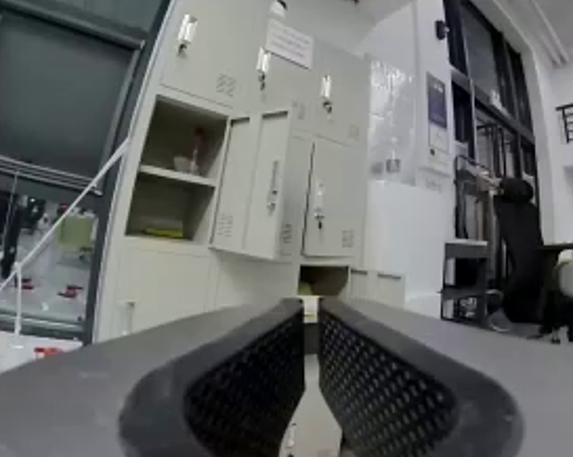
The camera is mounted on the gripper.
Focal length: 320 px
How much greater is the camera distance to the point at column 181, row 315 than to the point at column 263, row 332 (feet)?
Behind the point at column 263, row 332, at a greater camera distance, sits the point at column 181, row 315, by 2.8 ft.
Please estimate how far the point at column 263, row 332 lies from the point at column 498, row 95. In feet, please.
Measured point to point, the point at column 263, row 332 and the point at column 498, row 95 are 18.0 ft apart.
Tell me the distance between the camera and the point at column 393, row 51. In feet, please.
The camera's distance to the point at column 393, row 51 comes out to 6.9 ft.
Along the viewing direction, how far away is the point at column 481, row 233 (feet)?
The point at column 481, row 233 is at a depth of 8.5 ft.
What is the distance between the point at column 481, row 233 and the point at column 252, row 219, measured point to point (feet)?
The direct distance between the point at column 481, row 233 and the point at column 252, row 219 works out to 8.1 ft.
Taking depth into account, what's the distance between the point at column 181, row 315 and the point at column 393, row 51 (feet)?
The Euclidean distance from the point at column 181, row 315 to the point at column 393, row 51 measures 7.5 ft.
Range to the point at column 387, row 53 (feet)?
The camera is separated from the point at column 387, row 53 by 6.8 ft.
